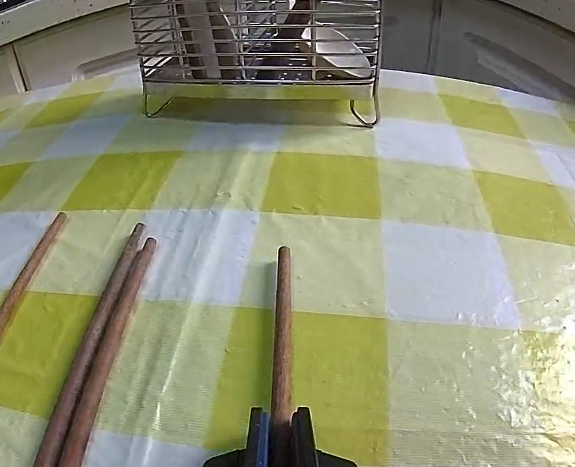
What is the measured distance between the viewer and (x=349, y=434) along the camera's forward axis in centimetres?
12.3

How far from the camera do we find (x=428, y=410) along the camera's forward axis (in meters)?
0.129

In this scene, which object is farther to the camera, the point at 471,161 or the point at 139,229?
the point at 471,161

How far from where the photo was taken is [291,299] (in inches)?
6.52

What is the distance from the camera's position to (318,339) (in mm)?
151

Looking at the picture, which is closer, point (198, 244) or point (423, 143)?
point (198, 244)

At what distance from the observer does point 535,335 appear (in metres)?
0.150

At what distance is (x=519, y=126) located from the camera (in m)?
0.291

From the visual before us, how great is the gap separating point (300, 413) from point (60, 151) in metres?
0.255

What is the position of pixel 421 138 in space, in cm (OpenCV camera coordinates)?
(8.4, -6.3, 26.4)

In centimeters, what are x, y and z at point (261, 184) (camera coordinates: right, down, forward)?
(-1.3, -2.6, 22.5)

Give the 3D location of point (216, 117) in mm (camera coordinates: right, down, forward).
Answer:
(-47, -81, 289)

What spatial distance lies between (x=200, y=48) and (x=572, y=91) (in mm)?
429

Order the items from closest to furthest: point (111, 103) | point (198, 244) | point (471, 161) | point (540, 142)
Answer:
point (198, 244) < point (471, 161) < point (540, 142) < point (111, 103)

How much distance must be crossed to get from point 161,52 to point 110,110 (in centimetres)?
7.5

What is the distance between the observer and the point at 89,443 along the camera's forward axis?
11.9 centimetres

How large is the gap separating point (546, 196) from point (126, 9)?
48.1 cm

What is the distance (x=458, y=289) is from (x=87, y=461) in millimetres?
154

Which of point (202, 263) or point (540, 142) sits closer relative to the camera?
point (202, 263)

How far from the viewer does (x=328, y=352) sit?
14.7 centimetres

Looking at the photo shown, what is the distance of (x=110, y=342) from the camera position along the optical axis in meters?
0.148

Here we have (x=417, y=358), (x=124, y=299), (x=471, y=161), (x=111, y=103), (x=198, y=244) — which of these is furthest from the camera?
(x=111, y=103)

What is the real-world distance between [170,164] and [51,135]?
13.2cm
